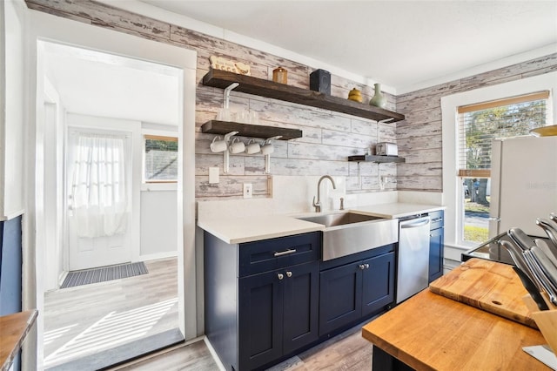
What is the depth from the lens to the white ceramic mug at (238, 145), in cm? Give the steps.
Opposite edges: (228, 147), (245, 146)
True size across the view ≈ 12.9 cm
Apparent size = √((245 − 228)² + (147 − 146)²) = 17 px
Focal length ≈ 250 px
Distance from the camera = focal length × true size / apparent size = 250 × 12.9 / 17 = 189.7 cm
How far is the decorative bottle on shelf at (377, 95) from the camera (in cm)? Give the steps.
Opposite edges: (380, 83), (373, 106)
True size across the view ≈ 26.5 cm
Apparent size = √((380 − 373)² + (106 − 83)²) = 24 px
Distance from the camera = focal length × true size / apparent size = 250 × 26.5 / 24 = 276.0 cm
